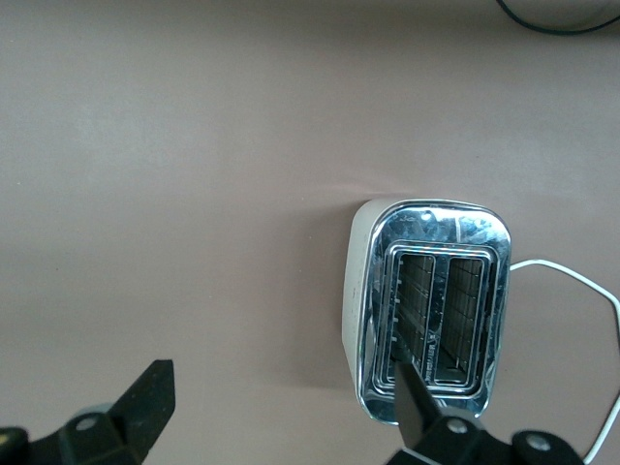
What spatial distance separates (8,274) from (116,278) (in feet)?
0.529

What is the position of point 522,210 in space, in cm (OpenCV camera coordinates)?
(32.0, -3.6, 56.7)

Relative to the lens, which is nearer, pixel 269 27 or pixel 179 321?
pixel 269 27

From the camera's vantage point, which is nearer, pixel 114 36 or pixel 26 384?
pixel 114 36

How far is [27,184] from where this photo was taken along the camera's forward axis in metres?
0.543

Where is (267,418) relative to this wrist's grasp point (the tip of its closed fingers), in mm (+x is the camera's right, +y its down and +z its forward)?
(-60, 233, 429)

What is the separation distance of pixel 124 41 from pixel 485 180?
56.2 cm

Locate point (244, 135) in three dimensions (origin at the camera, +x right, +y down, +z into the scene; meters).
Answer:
(-0.099, -0.144, 0.544)

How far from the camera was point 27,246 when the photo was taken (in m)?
0.553

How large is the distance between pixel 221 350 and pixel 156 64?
43.2 cm

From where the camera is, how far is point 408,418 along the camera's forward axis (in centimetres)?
12.7

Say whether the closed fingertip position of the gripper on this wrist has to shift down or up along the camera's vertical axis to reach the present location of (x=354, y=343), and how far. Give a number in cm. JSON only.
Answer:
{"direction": "down", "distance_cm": 6.6}

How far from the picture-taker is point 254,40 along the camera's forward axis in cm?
53.0

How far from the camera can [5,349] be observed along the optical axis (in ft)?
1.866

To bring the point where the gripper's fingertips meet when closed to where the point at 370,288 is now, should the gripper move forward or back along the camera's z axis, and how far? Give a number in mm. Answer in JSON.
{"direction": "forward", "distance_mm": 227}

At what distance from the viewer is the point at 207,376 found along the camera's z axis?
1.911 feet

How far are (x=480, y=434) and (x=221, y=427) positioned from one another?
585 mm

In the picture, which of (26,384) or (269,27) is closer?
(269,27)

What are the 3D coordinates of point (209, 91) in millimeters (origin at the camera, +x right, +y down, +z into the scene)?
(-148, -205, 536)

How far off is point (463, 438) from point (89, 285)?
0.598 m

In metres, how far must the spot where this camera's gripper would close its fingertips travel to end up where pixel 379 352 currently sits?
0.258

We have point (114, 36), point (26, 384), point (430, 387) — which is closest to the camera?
point (430, 387)

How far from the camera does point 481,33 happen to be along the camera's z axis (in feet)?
1.764

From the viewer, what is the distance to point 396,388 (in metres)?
0.140

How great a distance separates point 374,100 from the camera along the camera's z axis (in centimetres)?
54.4

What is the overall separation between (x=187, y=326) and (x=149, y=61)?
393 mm

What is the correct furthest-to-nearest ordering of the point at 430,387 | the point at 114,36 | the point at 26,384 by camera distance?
the point at 26,384
the point at 114,36
the point at 430,387
